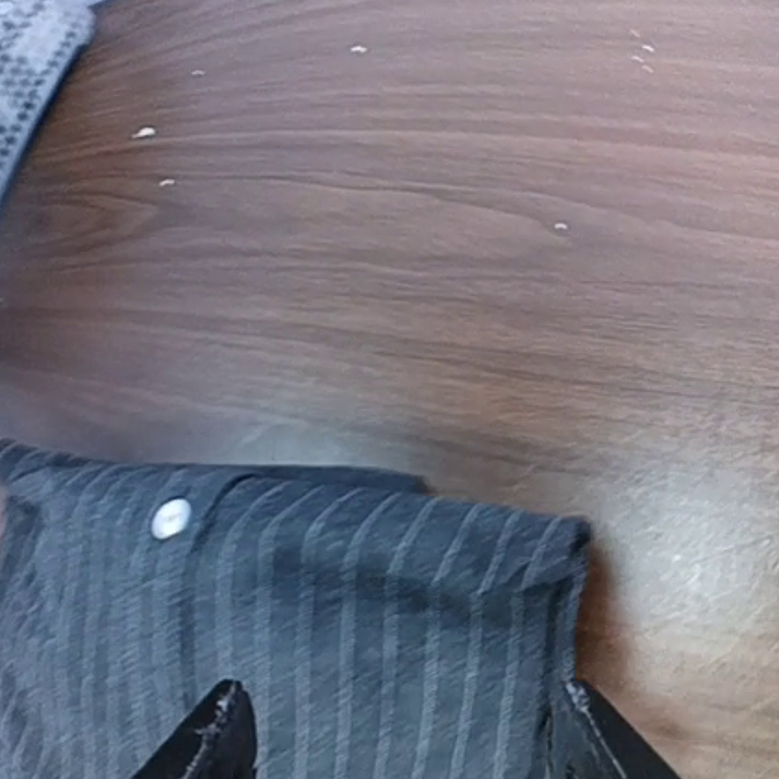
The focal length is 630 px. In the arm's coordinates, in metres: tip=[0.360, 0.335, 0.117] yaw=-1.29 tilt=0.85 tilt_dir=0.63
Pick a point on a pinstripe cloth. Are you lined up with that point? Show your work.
Pinstripe cloth: pixel (393, 620)
Where the gripper would land, going straight down: (494, 678)
Gap right in the image: about -0.025 m
Gap up in the image: about 0.015 m
Image right, in the arm's axes = (cos(yaw), sin(yaw)) = (cos(-1.29), sin(-1.29)) = (0.277, -0.961)
Image up, in the arm's axes = (-sin(yaw), cos(yaw)) = (0.961, 0.277)
Move = gap right * image right + gap up * image up = -0.025 * (0.277, -0.961) + 0.015 * (0.961, 0.277) = (0.007, 0.028) m
New position = tip + move = (0.360, 0.335) + (0.007, 0.028) = (0.367, 0.363) m
Distance to move = sqrt(0.007^2 + 0.028^2) = 0.029 m
Lined up (within 0.02 m)? 0.029 >= 0.02, so no
